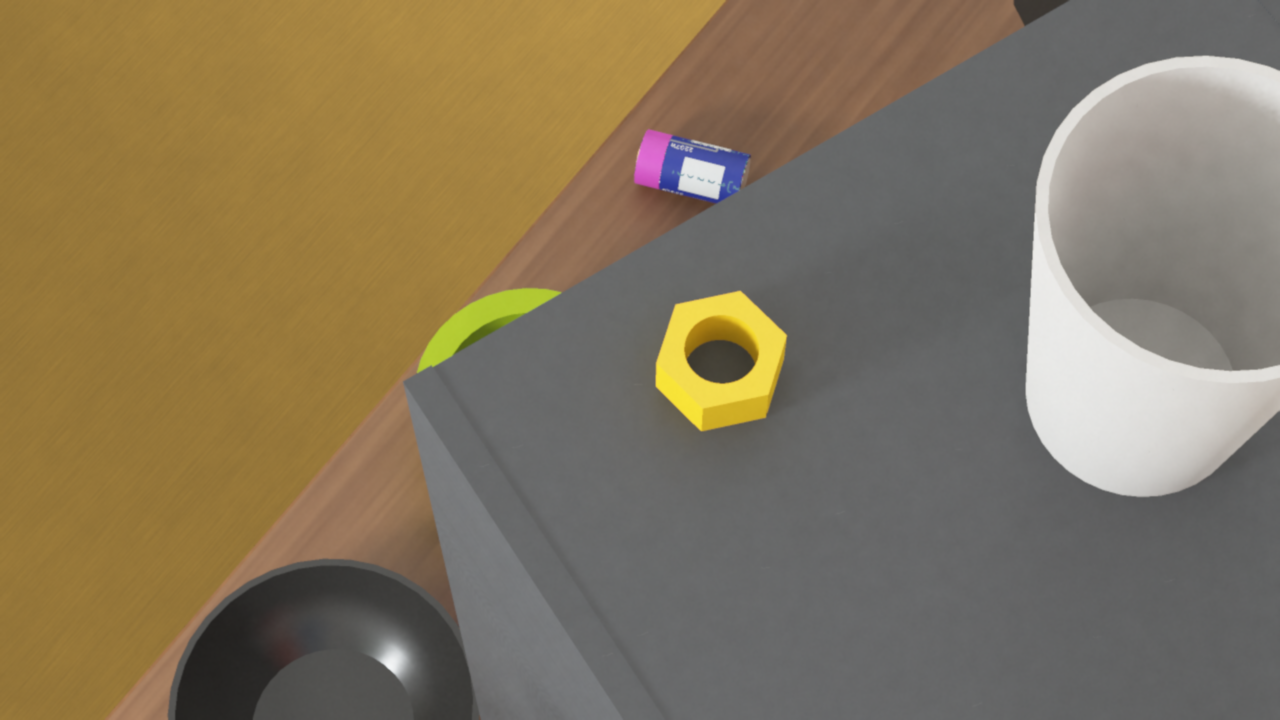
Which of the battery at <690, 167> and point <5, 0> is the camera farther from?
Point <5, 0>
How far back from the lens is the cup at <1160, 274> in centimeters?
69.8 cm
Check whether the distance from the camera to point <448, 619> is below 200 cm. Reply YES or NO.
YES
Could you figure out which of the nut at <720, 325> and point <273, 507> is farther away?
Point <273, 507>
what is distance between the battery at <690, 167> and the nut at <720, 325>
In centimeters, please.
46.6 cm
